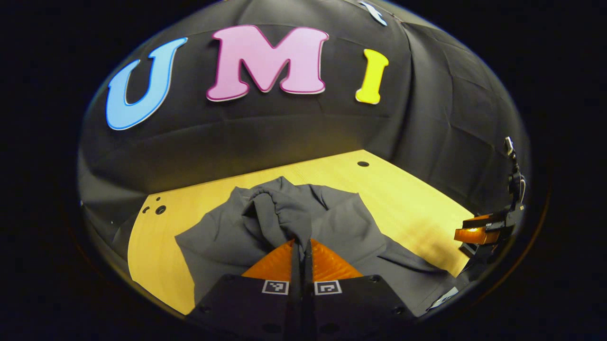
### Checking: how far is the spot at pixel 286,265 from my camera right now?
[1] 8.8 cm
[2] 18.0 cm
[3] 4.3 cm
1

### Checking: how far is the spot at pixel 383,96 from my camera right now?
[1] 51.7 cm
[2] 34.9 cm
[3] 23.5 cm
1

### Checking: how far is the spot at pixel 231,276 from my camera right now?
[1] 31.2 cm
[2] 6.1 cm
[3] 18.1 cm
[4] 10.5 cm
2

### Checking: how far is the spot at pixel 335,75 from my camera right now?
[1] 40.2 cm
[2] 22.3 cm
1

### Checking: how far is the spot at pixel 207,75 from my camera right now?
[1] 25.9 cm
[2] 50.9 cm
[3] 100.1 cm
1

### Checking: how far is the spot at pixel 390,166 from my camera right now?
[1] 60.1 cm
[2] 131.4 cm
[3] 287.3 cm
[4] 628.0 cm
1

